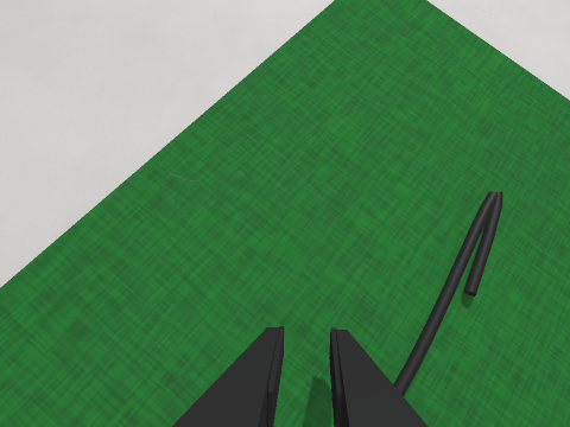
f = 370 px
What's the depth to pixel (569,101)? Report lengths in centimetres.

The camera is 19.4 centimetres from pixel (569,101).

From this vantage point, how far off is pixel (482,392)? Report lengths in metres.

It's roughly 0.140 metres from the lens.

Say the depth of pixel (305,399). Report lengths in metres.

Somewhere near 0.135 metres.

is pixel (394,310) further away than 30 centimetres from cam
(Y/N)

N

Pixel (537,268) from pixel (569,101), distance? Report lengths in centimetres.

I'd say 10.4 centimetres.

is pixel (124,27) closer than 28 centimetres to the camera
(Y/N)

Y

